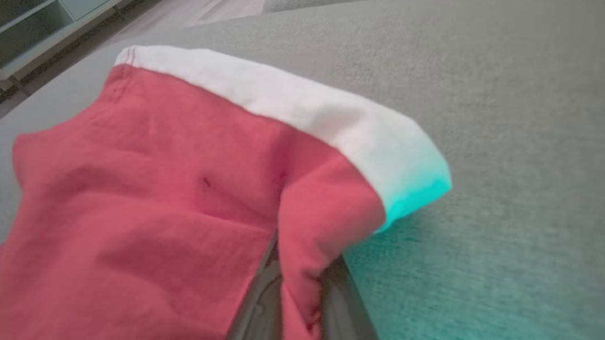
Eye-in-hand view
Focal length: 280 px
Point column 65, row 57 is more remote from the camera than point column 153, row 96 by 1.742 meters.
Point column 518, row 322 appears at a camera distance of 0.070 meters.
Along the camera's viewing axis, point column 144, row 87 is 0.144 meters out.
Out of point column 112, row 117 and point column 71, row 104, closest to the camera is point column 112, row 117.
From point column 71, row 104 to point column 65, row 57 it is 2.215 meters.
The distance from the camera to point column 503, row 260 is 0.081 meters.
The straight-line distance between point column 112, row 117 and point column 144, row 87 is 0.022 meters.
